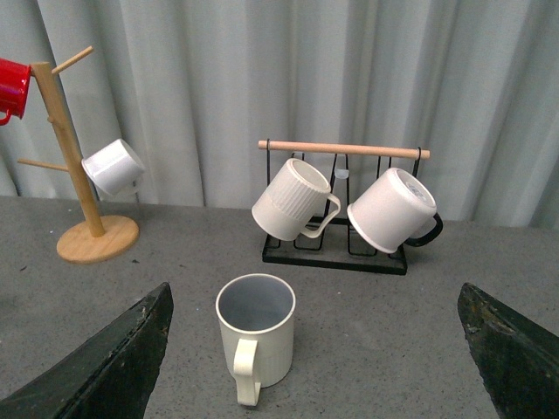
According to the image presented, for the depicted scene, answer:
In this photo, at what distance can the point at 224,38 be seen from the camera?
541mm

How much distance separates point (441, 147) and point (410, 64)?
0.565 ft

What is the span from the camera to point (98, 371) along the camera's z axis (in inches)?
2.56

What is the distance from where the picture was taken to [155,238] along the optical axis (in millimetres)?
614

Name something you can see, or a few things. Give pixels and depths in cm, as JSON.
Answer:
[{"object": "black rack", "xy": [336, 253], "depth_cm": 57.6}, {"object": "cup", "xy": [257, 336], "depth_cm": 32.2}]

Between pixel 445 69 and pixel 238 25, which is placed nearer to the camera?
pixel 238 25

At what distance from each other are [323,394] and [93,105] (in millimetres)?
582

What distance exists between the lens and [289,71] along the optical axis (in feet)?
1.90

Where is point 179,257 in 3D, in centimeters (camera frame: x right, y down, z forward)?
(-16.4, 7.2, 56.8)

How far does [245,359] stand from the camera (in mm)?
313

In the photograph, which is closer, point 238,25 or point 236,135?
point 238,25

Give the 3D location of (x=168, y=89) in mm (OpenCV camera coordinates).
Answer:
(-188, -209, 581)

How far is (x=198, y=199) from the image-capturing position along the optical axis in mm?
713

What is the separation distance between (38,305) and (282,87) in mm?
490

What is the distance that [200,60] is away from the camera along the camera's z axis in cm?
57.4

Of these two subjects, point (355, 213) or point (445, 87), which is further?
point (445, 87)

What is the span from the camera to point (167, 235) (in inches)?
24.52

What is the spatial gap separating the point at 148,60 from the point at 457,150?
549 mm
